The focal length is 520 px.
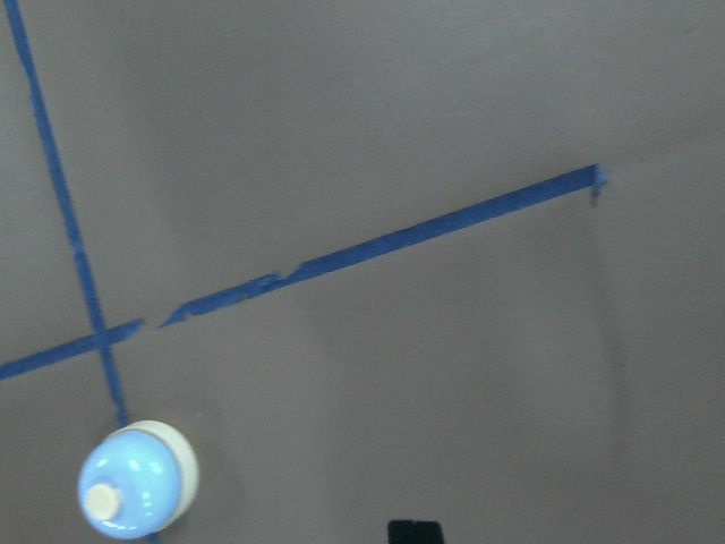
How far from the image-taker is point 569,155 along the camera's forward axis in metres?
0.269

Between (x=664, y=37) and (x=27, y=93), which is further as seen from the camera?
(x=27, y=93)

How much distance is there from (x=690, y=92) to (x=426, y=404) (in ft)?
0.678

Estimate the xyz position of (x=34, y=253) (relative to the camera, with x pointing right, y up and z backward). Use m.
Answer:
(-0.216, 0.011, -0.343)

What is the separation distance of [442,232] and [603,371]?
10.8 cm

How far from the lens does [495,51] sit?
0.277 m

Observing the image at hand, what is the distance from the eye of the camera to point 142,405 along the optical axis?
32.6 cm

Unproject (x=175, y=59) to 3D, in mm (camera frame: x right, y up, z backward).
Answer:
(-115, 128, -319)

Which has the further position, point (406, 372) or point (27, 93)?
point (27, 93)

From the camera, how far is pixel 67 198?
13.26 inches

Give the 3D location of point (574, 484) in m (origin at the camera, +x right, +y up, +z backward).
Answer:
(0.109, -0.111, -0.270)

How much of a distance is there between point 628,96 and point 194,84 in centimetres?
24.2

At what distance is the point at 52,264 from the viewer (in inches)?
13.38

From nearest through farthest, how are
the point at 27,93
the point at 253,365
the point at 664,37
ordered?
the point at 664,37 → the point at 253,365 → the point at 27,93

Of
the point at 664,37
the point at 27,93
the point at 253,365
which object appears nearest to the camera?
the point at 664,37

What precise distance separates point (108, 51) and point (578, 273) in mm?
311

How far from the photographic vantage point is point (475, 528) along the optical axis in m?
0.281

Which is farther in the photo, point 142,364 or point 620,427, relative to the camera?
point 142,364

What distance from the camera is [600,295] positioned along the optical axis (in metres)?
0.267

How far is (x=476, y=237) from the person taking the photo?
0.918 ft

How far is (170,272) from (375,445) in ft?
0.526

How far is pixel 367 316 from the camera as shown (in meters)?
0.294

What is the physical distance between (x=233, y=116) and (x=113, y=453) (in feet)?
0.669
